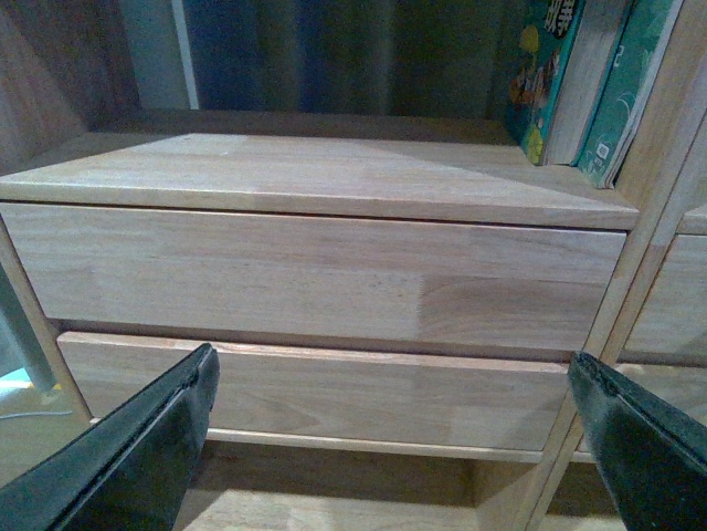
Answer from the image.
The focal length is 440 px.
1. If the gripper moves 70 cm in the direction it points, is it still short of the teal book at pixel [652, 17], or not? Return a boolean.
false
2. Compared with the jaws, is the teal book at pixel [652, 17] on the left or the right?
right
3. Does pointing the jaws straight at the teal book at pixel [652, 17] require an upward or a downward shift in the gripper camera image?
up
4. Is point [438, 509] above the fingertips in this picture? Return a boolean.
false
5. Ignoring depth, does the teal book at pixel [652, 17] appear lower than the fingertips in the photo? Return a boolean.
false
